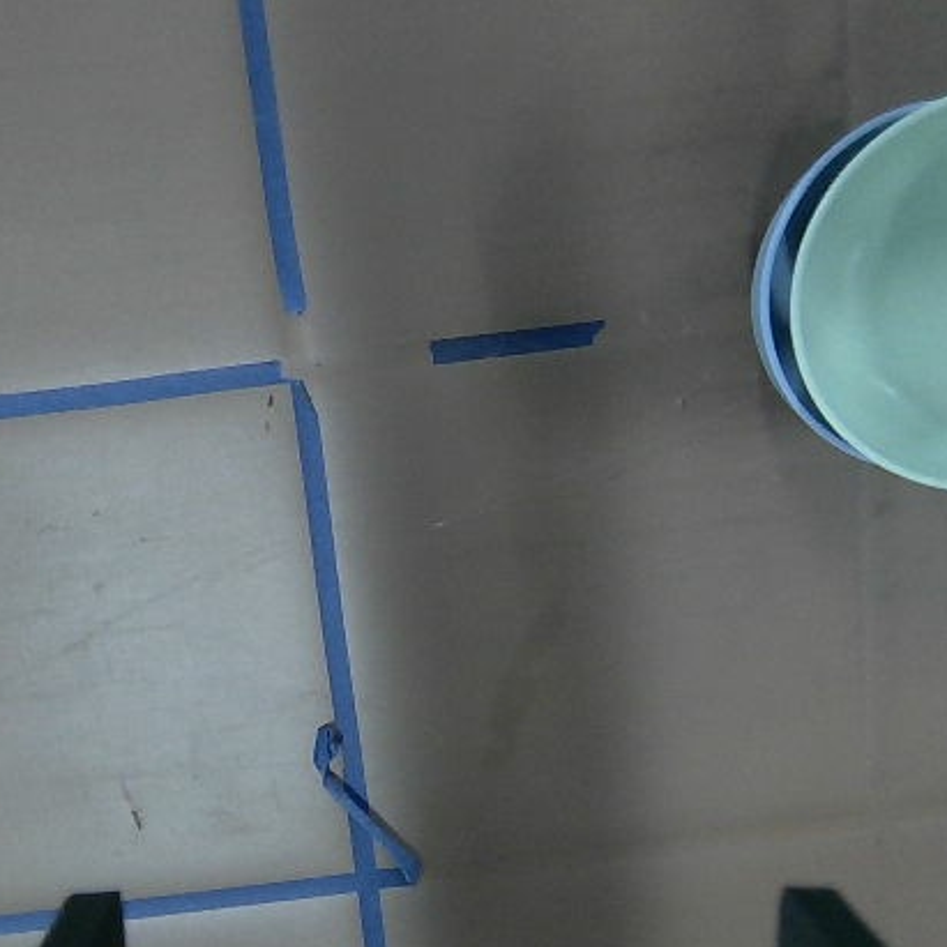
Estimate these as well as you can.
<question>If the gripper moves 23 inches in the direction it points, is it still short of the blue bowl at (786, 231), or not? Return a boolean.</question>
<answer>False</answer>
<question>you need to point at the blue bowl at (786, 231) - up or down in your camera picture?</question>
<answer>Move the hand up.</answer>
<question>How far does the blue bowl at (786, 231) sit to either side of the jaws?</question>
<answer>My estimate is 5.5 inches to the right.</answer>
